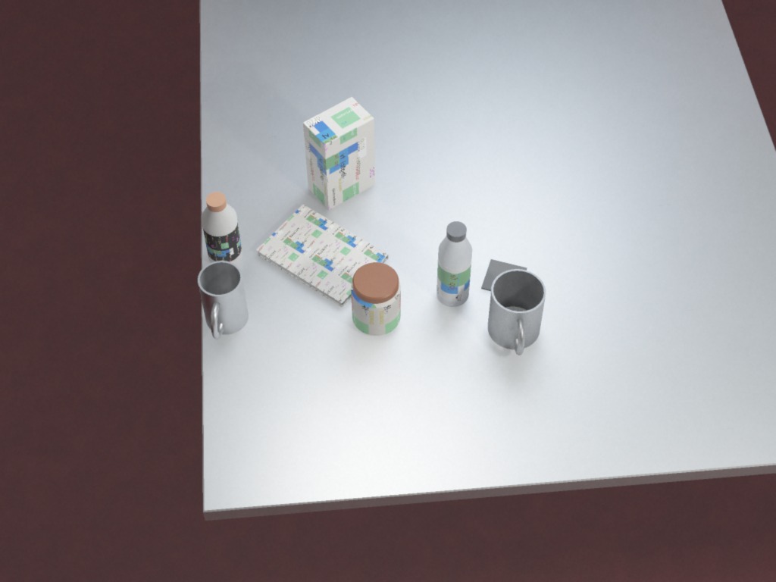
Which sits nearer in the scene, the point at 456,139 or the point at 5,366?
the point at 456,139

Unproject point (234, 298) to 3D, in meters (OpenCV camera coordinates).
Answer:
(-0.230, 0.012, 1.936)

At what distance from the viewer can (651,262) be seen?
81.80 inches

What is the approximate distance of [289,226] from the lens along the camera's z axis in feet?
6.92

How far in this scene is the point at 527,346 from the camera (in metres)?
1.98

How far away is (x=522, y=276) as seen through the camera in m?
1.96

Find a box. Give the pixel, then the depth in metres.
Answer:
[339,152], 2.054 metres

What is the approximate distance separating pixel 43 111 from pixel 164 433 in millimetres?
1110

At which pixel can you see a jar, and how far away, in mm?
(376, 298), 1917 mm

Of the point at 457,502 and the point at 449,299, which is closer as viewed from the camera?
the point at 449,299

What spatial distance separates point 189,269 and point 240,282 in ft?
4.40

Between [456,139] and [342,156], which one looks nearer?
[342,156]

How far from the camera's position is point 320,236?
2.10 metres

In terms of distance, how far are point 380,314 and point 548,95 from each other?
0.60m

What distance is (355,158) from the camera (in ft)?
6.86

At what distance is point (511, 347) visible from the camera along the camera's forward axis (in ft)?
6.48

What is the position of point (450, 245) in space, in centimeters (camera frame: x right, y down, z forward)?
(9.3, -6.8, 192.3)

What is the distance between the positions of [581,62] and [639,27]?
0.15 metres

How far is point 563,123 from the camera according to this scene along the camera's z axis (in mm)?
2259
